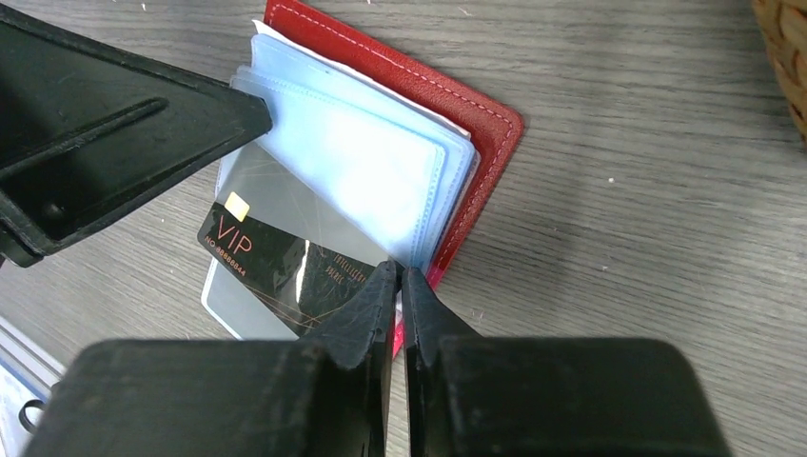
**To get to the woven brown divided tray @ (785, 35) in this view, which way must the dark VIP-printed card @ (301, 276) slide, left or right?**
right

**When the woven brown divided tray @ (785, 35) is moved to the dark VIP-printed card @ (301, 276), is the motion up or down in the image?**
down

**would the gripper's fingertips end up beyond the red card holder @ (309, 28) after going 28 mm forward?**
no

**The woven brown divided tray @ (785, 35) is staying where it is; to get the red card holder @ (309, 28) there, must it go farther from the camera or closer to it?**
closer

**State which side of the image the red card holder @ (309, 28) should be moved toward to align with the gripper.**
right

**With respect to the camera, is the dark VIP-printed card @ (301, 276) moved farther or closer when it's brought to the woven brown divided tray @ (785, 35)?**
closer

